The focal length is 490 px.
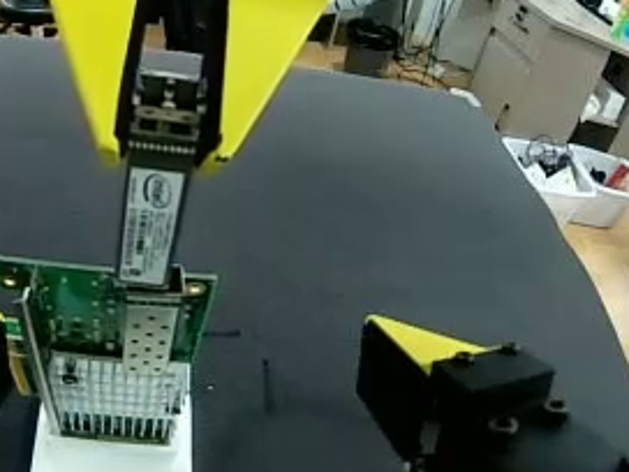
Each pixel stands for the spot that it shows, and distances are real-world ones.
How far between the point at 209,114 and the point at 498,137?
0.569 metres

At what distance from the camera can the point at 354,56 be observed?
2280 millimetres

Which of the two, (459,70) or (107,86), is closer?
(107,86)

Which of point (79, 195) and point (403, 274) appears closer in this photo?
point (79, 195)

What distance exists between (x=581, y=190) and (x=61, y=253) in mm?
2048

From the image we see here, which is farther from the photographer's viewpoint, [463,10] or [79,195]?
[463,10]

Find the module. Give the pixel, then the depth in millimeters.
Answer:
[153,200], 109 millimeters

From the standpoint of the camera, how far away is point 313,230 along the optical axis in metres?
0.383

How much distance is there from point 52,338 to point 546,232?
472 mm

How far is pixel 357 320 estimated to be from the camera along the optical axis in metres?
0.333

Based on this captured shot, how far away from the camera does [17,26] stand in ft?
5.226

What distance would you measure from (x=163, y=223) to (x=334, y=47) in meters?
2.694

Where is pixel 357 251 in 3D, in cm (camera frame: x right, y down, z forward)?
(3.4, 1.2, 38.1)

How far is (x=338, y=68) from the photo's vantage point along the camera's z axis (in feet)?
7.838

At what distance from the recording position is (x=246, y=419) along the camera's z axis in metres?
0.260

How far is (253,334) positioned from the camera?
30.1cm

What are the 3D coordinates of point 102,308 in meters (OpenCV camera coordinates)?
(-0.063, 0.024, 0.138)

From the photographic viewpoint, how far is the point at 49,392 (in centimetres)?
16.5
